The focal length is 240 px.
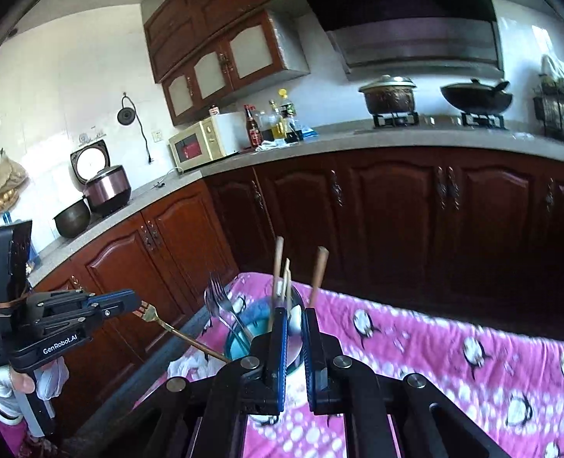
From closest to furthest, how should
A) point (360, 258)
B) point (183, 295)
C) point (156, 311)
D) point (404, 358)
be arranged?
point (404, 358) → point (360, 258) → point (156, 311) → point (183, 295)

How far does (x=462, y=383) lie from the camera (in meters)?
0.209

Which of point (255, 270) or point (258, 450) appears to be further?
point (255, 270)

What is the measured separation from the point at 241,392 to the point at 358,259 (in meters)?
1.008

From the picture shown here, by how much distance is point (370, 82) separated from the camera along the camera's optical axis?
3.518 ft

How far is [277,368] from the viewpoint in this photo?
2.90 inches

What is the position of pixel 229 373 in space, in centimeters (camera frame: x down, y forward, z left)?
(4.9, 6.9, 1.9)

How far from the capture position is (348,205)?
0.914 metres

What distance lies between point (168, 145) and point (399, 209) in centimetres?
165.2

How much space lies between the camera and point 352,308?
0.377m

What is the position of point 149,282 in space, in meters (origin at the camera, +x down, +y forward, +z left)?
(0.253, 1.049, 0.674)

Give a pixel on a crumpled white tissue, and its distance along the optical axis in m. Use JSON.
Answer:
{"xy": [188, 367], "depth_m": 0.364}

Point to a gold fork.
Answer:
(159, 321)

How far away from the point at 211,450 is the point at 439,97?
55.33 inches

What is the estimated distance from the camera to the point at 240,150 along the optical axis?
1507 mm

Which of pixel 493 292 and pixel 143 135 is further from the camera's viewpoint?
pixel 143 135

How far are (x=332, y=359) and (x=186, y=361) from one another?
40.2 centimetres

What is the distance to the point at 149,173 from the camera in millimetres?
1513

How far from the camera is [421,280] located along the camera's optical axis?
867 mm
